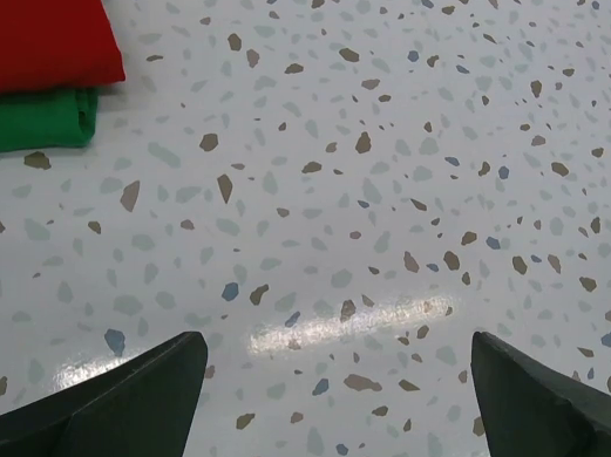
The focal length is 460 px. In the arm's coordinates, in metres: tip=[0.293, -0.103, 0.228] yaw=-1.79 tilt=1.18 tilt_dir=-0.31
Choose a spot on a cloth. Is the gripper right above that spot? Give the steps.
Cloth: at (55, 117)
Spot straight below the gripper: (282, 387)
Error right in the image ≈ -0.183 m
Error up in the image ≈ 0.190 m
Image right, in the arm's axes = (cos(yaw), sin(yaw)) = (cos(-1.79), sin(-1.79)) = (-0.217, -0.976)
Image up, in the arm's axes = (-sin(yaw), cos(yaw)) = (0.976, -0.217)
Move = error right * image right + error up * image up = -0.183 * (-0.217, -0.976) + 0.190 * (0.976, -0.217) = (0.225, 0.137) m
New position = tip + move = (0.293, -0.103) + (0.225, 0.137) = (0.518, 0.034) m
Distance to move = sqrt(0.225^2 + 0.137^2) = 0.263 m
Lined up (within 0.02 m)? 0.263 >= 0.02, so no
